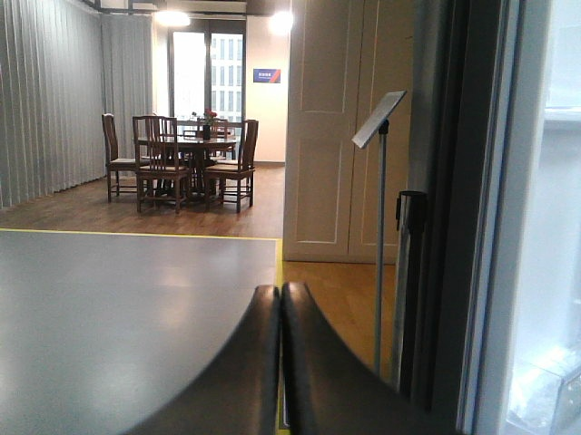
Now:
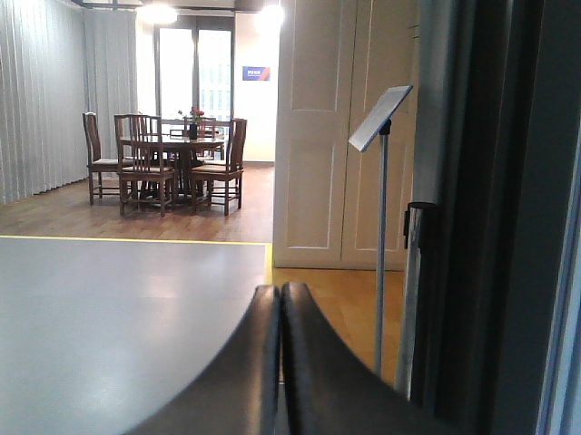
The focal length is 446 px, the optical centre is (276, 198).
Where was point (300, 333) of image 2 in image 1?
on the gripper
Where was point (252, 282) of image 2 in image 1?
[263, 274]
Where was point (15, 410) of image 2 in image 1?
[52, 381]
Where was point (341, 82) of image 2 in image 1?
[348, 86]
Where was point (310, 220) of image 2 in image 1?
[319, 216]
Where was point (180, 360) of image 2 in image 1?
[198, 340]
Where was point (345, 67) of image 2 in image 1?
[352, 71]
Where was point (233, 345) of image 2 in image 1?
on the gripper
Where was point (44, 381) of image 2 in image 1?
[76, 356]
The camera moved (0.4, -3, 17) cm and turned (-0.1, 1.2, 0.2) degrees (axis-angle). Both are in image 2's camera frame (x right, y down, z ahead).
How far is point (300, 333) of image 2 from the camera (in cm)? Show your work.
Same point in image 1: it moves with the camera, so can't triangulate
Depth ≈ 8.9 cm
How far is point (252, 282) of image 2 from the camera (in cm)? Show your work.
Same point in image 1: (263, 274)
Lens distortion: small
Corrected for the turn = (263, 274) rotated by (0.1, -1.2, -0.2) degrees = (254, 273)
Parallax in y = 273 − 282 = -9 px, too small to triangulate
Depth ≈ 267.7 cm
